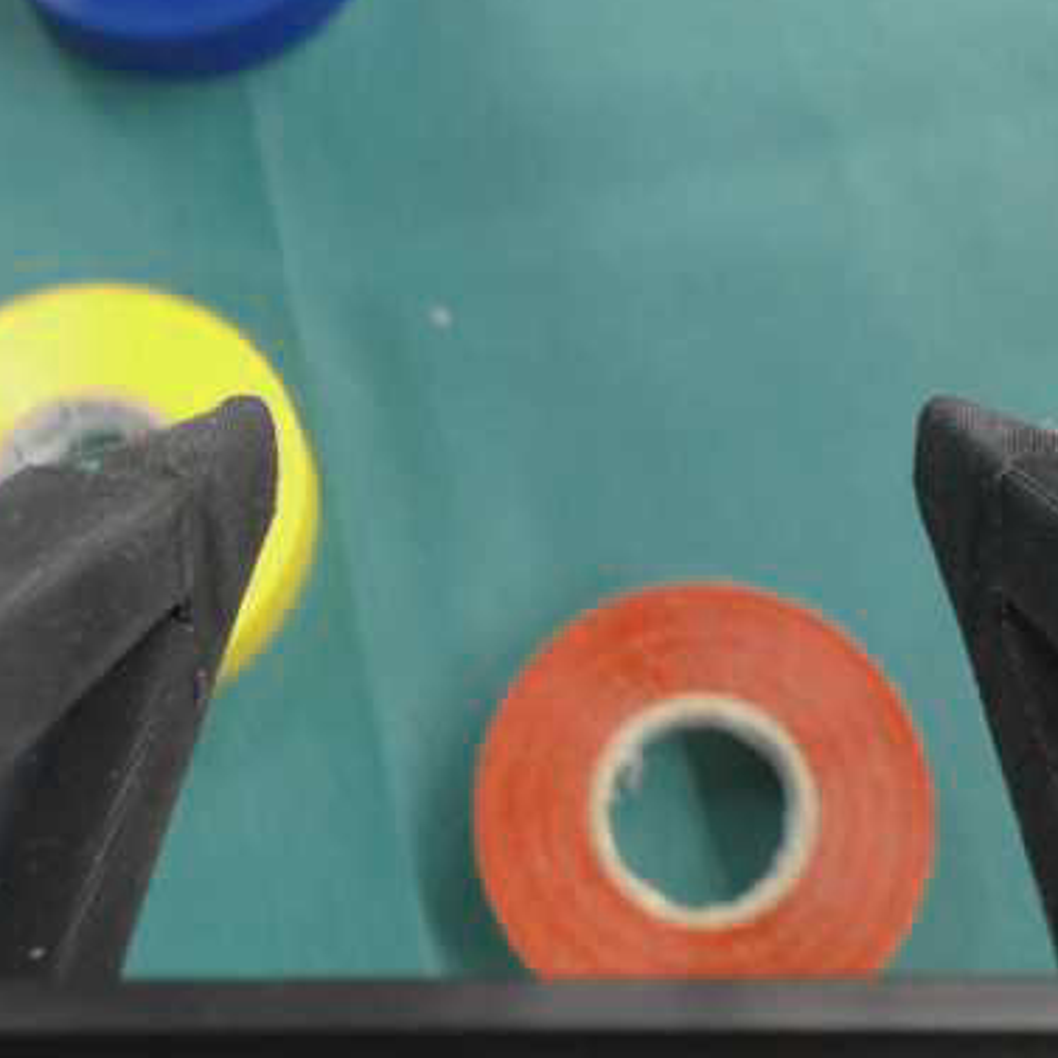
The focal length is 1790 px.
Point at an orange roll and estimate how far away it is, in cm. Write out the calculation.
Pixel: (540, 778)
Endpoints: (475, 780), (930, 780)
Span in pixels = 930 − 475 = 455 px
Actual span ≈ 7.5 cm
Distance = focal length × actual span ÷ span in pixels = 1790 × 7.5 ÷ 455 = 29.5 cm
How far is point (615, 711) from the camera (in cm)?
29.7
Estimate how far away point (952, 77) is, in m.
0.358
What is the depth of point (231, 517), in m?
0.151
